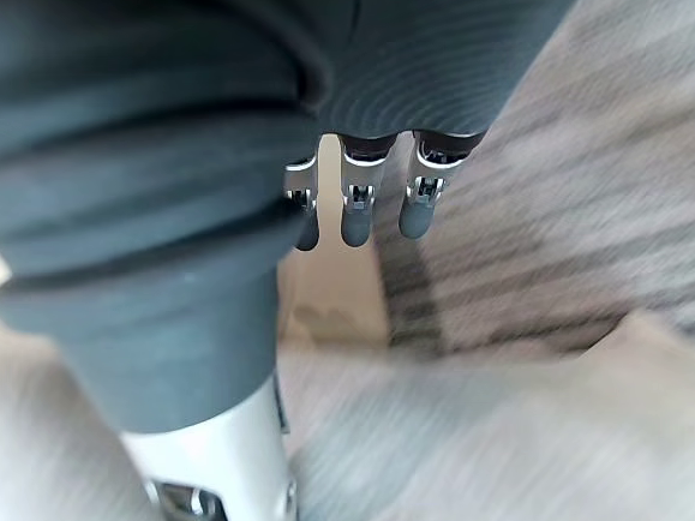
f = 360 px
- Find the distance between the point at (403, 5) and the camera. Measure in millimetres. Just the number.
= 55
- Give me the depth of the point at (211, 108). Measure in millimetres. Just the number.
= 48
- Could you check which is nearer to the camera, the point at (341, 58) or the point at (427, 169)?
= point at (341, 58)
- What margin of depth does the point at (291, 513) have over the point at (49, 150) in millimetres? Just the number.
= 44
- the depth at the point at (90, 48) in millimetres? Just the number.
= 38
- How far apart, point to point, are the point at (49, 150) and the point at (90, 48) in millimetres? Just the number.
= 13
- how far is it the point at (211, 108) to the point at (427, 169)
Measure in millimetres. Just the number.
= 108
